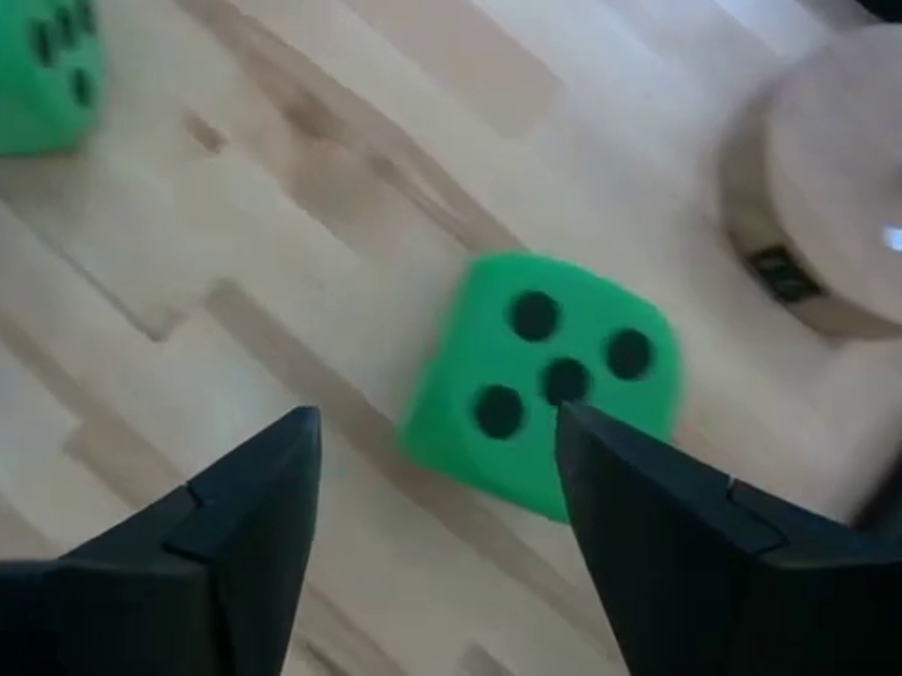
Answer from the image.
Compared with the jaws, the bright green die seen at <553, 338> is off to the right.
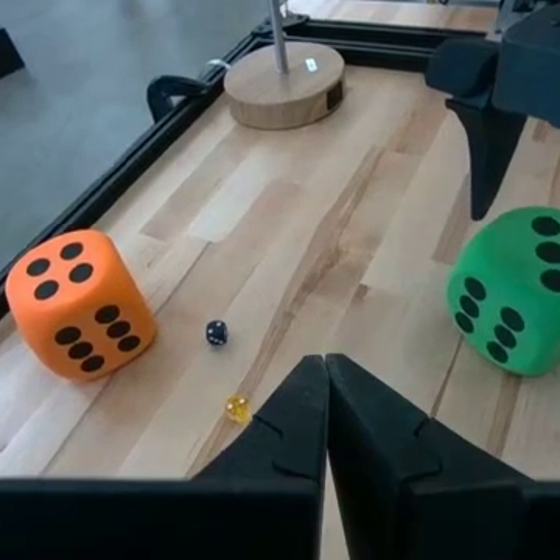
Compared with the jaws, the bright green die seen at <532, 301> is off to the right.
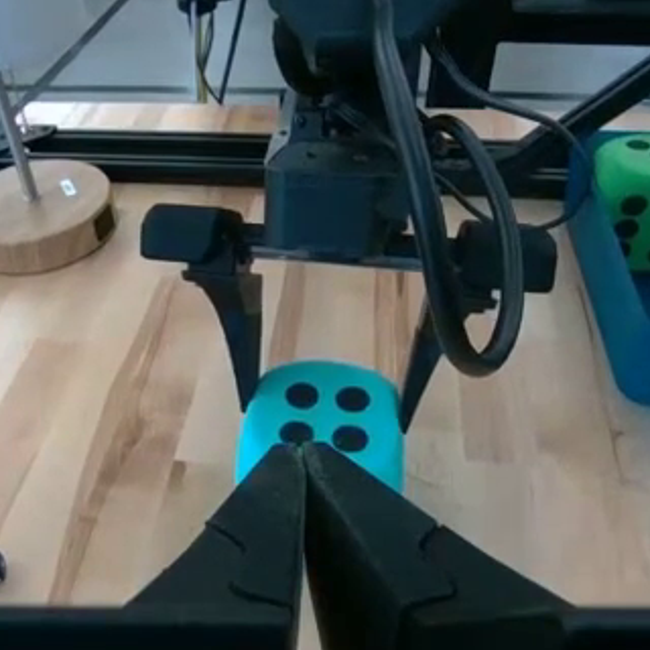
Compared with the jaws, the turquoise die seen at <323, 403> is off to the right.
